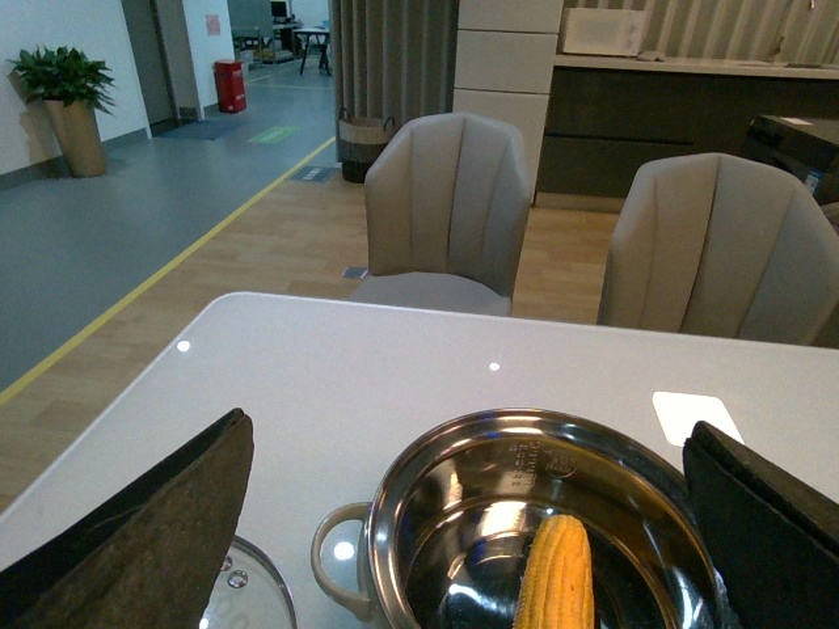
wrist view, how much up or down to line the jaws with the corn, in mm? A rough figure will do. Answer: 203mm down
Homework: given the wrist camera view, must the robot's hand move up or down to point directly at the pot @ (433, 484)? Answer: Down
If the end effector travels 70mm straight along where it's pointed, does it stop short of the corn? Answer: Yes
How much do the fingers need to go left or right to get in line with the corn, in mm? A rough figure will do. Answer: 70mm right
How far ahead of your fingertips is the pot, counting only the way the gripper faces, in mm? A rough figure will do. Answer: About 204mm
